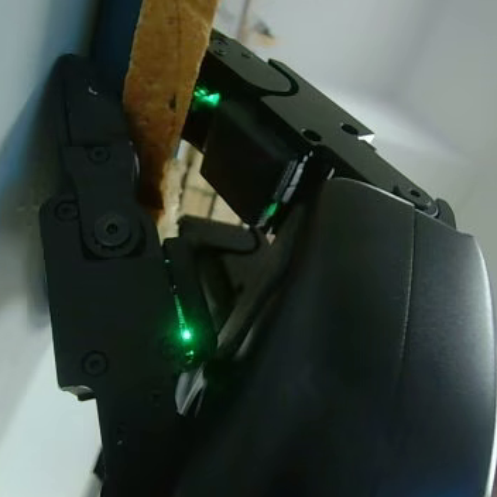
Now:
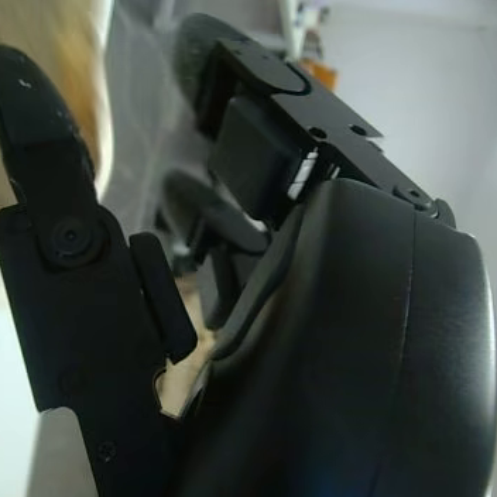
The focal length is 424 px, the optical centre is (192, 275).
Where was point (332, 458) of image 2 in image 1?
on the gripper
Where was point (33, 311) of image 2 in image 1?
on the gripper
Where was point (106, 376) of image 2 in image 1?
on the gripper
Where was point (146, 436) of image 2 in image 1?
on the gripper
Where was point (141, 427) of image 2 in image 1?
on the gripper
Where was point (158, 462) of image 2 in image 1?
on the gripper
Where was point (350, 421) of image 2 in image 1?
on the gripper
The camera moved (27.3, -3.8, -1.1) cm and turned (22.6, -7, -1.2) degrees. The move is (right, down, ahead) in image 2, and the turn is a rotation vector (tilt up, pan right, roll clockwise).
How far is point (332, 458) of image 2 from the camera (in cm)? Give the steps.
In image 1: it moves with the camera, so can't triangulate
Depth ≈ 5.3 cm
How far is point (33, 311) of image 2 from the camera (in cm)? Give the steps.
In image 1: it moves with the camera, so can't triangulate
Depth ≈ 7.5 cm
